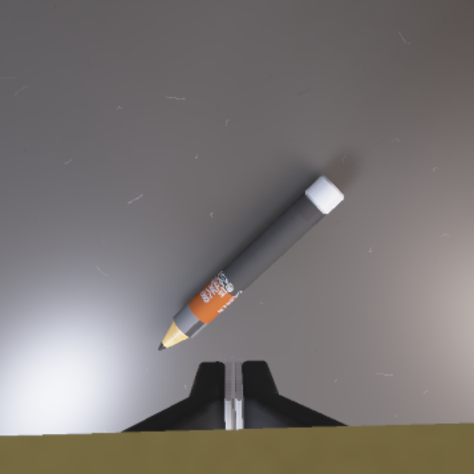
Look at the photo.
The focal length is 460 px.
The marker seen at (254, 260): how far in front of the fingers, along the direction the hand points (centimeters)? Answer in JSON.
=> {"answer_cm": 7.1}
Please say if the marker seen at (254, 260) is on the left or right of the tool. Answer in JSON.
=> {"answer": "right"}
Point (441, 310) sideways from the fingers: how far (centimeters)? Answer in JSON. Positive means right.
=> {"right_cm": 10.3}
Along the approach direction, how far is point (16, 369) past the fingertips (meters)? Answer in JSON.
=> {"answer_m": 0.089}
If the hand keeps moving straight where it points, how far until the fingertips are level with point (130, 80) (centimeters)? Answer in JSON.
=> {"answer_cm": 8.5}
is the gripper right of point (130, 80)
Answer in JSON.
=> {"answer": true}
